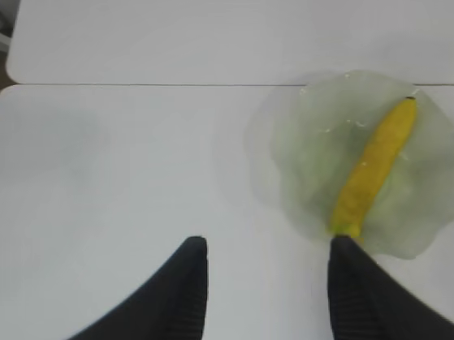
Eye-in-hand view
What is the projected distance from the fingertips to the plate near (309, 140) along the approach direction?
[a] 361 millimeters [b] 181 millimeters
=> [a] 361 millimeters
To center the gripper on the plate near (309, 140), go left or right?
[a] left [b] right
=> [b] right
